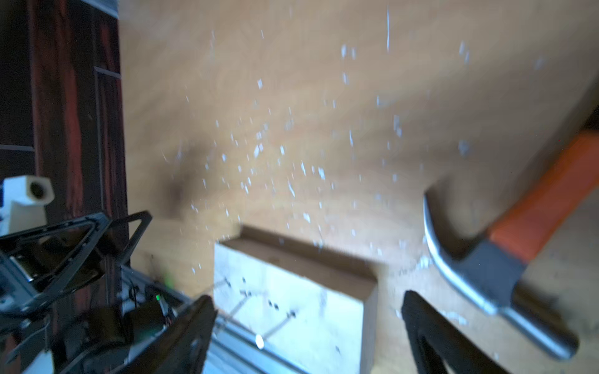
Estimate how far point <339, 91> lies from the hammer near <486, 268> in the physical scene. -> ~7 inches
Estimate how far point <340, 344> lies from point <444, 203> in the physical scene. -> ~5 inches
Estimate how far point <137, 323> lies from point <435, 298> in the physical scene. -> ~19 inches
